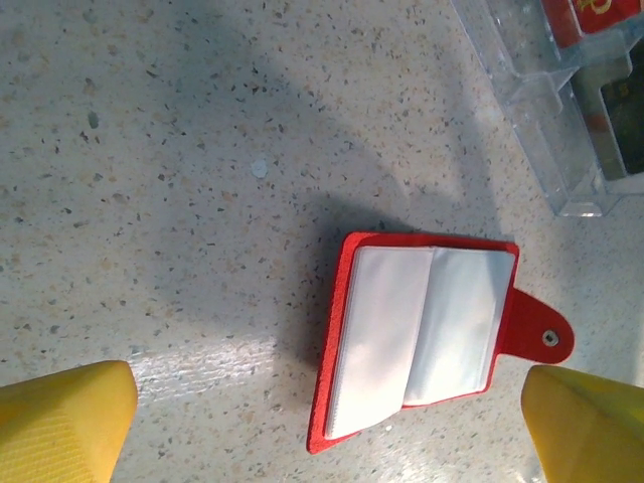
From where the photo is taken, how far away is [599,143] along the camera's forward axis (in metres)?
0.238

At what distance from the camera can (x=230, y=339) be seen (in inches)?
7.01

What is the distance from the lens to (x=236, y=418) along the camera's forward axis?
0.187 metres

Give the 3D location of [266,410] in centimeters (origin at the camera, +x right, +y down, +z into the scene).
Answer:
(-2.8, 8.4, 19.4)

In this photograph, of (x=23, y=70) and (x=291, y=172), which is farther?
(x=291, y=172)

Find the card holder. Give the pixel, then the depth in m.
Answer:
(423, 342), 0.227 m

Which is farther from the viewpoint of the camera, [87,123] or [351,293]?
[351,293]

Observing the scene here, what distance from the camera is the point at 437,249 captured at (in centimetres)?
21.7

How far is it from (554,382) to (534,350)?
0.195 meters

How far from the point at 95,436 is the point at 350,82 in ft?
0.539

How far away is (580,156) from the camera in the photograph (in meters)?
0.252

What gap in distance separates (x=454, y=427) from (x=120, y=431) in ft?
0.796

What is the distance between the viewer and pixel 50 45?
0.128m

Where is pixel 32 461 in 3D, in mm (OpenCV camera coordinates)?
(-47, 36, 63)

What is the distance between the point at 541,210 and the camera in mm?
269

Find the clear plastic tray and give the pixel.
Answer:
(543,121)

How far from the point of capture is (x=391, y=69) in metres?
0.191

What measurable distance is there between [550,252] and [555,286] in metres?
0.031
